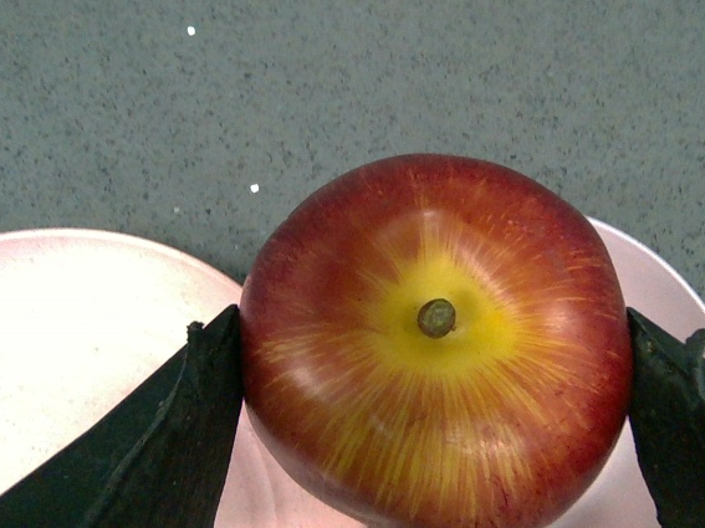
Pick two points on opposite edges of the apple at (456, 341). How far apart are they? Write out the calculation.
Actual span ≈ 6.7 cm
Endpoints: (243, 341), (629, 341)
Span in the image = 629 - 243 = 386 px
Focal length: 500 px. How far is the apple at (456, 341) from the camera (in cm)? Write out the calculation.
Distance from the camera = focal length * actual span / span in the image = 500 * 6.7 / 386 = 8.7 cm
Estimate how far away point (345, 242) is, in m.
0.085
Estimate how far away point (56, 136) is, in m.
0.226
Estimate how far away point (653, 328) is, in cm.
8.9
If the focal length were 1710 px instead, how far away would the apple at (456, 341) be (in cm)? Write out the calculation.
Distance from the camera = focal length * actual span / span in the image = 1710 * 6.7 / 386 = 29.7 cm
